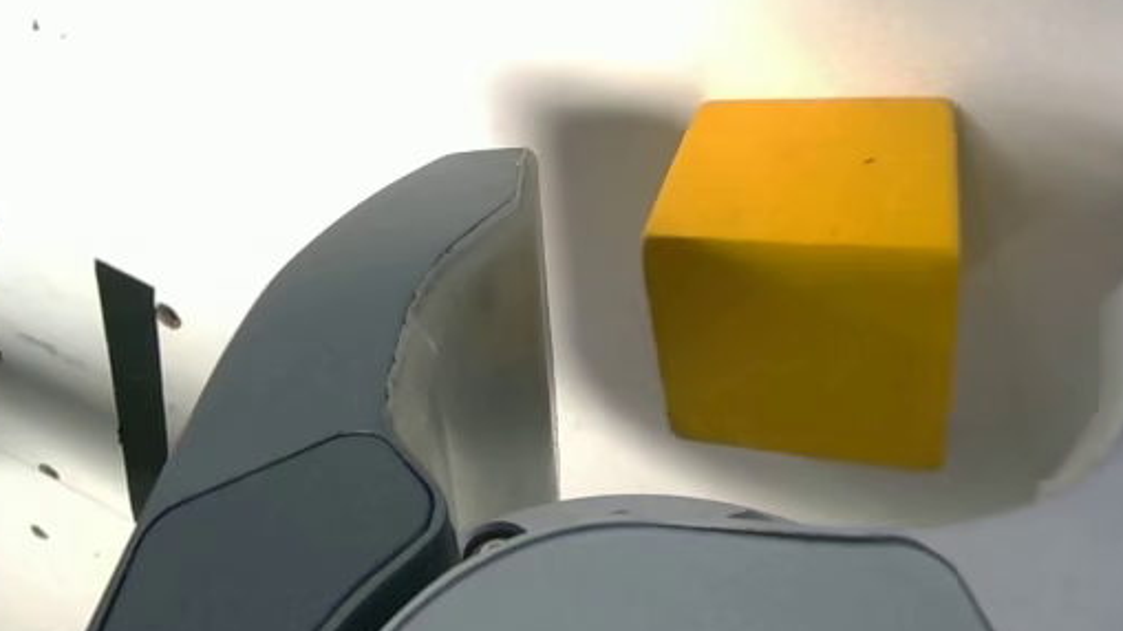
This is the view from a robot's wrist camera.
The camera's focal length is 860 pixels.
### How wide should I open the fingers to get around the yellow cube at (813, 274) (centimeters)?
3.8 cm

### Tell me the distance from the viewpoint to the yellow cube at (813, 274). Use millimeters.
108 mm

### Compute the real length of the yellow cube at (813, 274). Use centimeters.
5.5 cm

